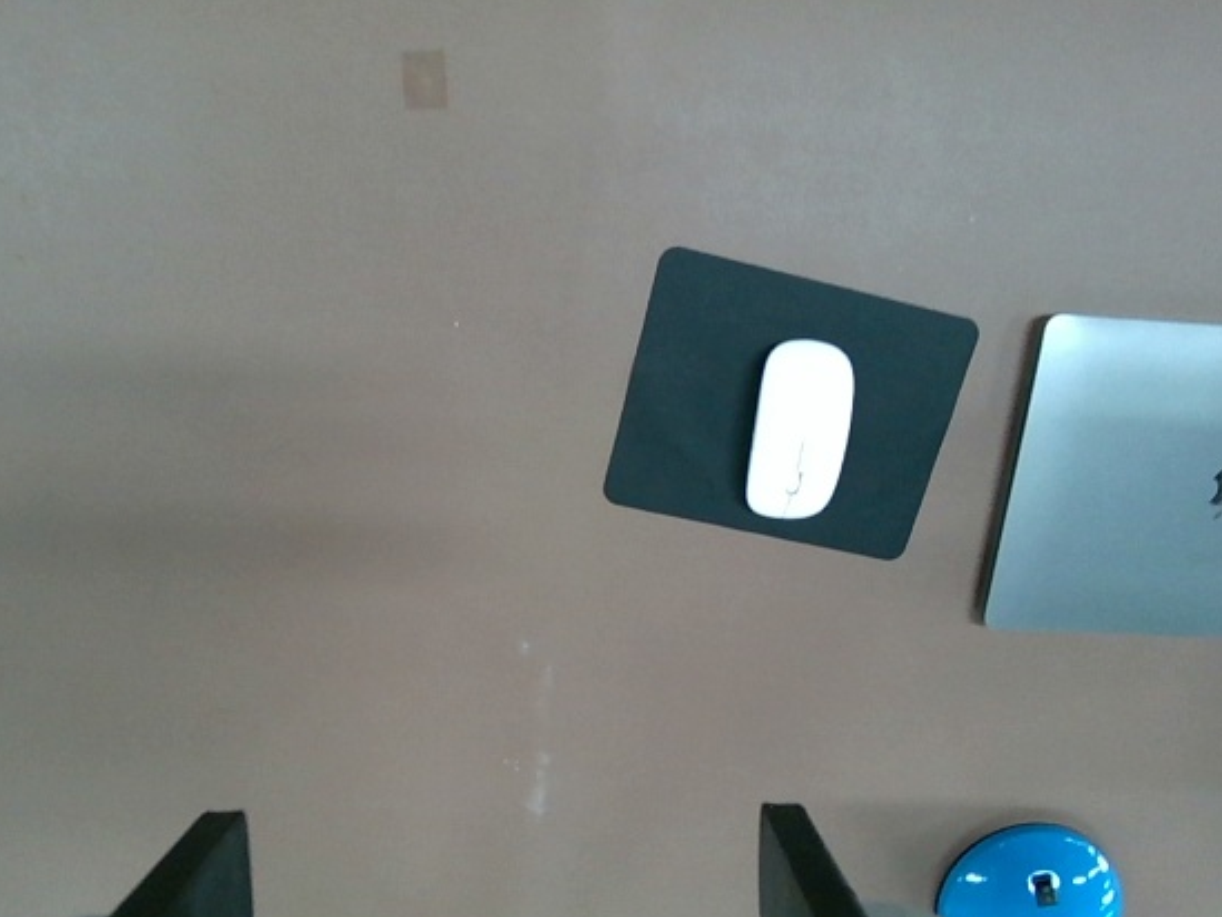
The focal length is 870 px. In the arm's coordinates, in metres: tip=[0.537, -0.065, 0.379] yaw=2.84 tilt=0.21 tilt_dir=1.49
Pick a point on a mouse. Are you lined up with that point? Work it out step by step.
Mouse: pixel (806, 386)
Going straight down, the gripper lands at: (516, 414)
Error right in the image ≈ 0.176 m
Error up in the image ≈ 0.017 m
Image right, in the arm's axes = (cos(yaw), sin(yaw)) = (cos(2.84), sin(2.84)) = (-0.955, 0.297)
Image up, in the arm's axes = (-sin(yaw), cos(yaw)) = (-0.297, -0.955)
Move = error right * image right + error up * image up = 0.176 * (-0.955, 0.297) + 0.017 * (-0.297, -0.955) = (-0.173, 0.036) m
New position = tip + move = (0.537, -0.065) + (-0.173, 0.036) = (0.364, -0.029) m
Length of the move = sqrt((-0.173)^2 + 0.036^2) = 0.177 m
Lined up (within 0.02 m)? 0.177 >= 0.02, so no
